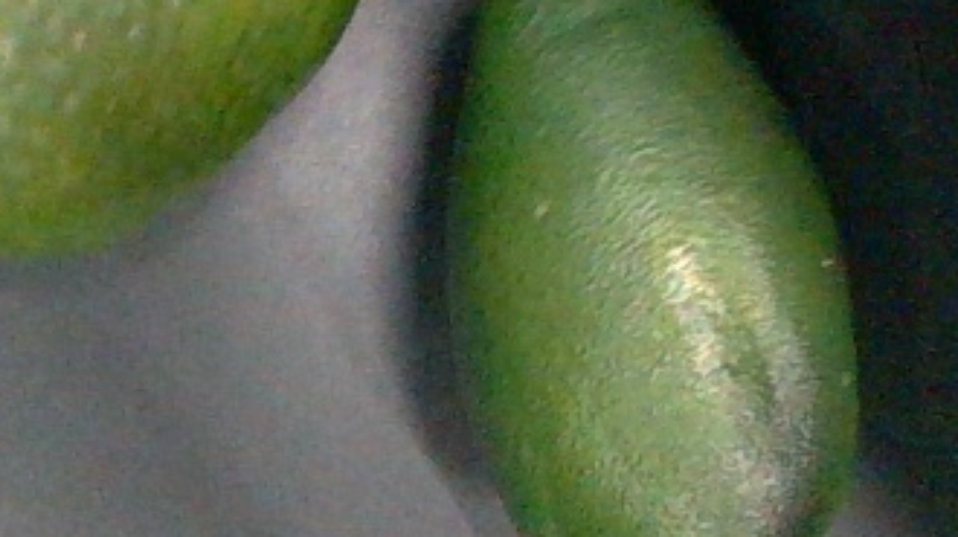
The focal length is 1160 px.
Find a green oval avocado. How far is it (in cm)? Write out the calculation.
Pixel: (648, 285)
Edge pixels: (449, 306), (838, 243)
Size in pixels = √((838 − 449)² + (306 − 243)²) = 394 px
Actual size ≈ 5.1 cm
Distance = focal length × actual size / size in pixels = 1160 × 5.1 / 394 = 15.0 cm
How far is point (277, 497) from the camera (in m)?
0.185
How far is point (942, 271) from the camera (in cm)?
19.8
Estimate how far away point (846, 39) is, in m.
0.186
